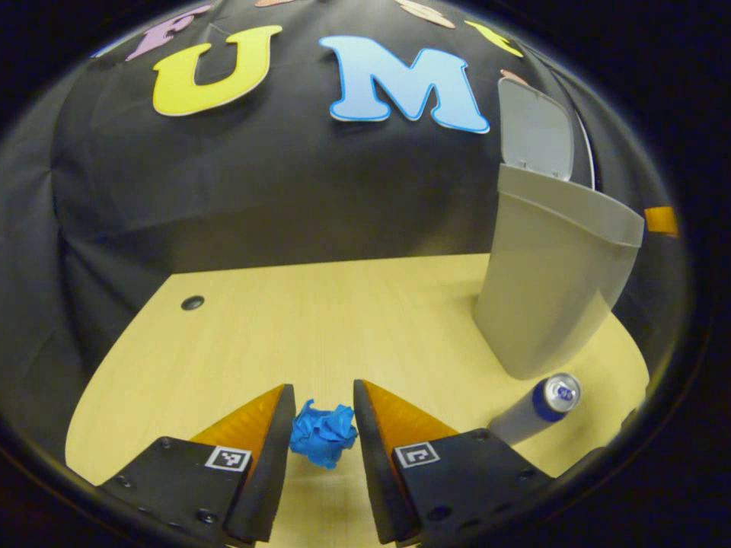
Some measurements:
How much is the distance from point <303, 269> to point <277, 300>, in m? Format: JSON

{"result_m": 0.125}

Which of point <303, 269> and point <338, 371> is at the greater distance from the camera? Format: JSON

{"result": "point <303, 269>"}

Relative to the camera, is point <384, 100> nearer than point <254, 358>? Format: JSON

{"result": false}

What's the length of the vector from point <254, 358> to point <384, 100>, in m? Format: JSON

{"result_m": 0.621}

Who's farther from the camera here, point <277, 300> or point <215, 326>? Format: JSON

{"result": "point <277, 300>"}

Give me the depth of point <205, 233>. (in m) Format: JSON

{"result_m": 0.462}

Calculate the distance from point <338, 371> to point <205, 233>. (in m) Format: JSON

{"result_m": 0.445}

